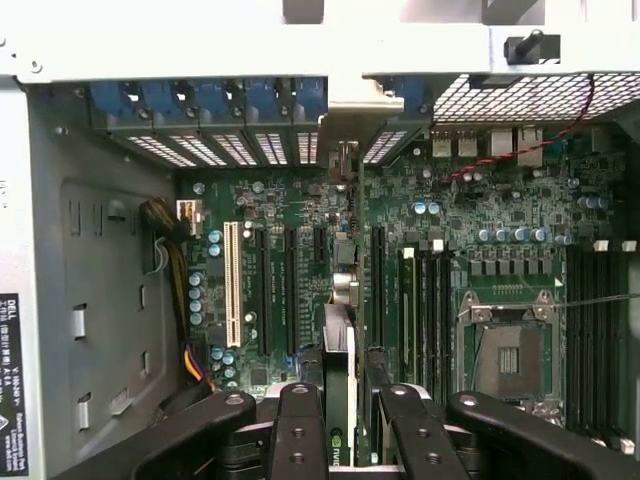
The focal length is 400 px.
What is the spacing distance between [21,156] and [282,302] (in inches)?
7.12

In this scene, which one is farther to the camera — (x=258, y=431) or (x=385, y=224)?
(x=385, y=224)

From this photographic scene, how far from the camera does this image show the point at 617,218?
0.288 m

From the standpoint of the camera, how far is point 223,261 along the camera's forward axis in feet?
0.902

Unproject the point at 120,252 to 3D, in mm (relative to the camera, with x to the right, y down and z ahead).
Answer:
(-101, 4, 199)

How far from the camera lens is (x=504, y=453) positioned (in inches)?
3.60

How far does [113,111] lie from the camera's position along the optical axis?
0.164 m

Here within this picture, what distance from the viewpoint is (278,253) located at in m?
0.282

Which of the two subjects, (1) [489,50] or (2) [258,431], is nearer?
(2) [258,431]

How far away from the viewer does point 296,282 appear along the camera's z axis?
0.278 metres

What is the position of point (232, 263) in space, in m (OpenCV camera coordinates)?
(-0.059, 0.013, 0.270)

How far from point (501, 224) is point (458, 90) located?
0.137 metres

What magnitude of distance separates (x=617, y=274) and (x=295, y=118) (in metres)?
0.268

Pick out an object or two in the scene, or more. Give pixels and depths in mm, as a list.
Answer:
- gpu [340, 330]: 145 mm
- empty square CPU socket [510, 355]: 287 mm

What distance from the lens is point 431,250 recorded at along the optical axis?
0.272 meters

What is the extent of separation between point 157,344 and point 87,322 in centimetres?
8.2

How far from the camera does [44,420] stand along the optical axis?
0.456 ft

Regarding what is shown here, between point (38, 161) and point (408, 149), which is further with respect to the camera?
point (408, 149)
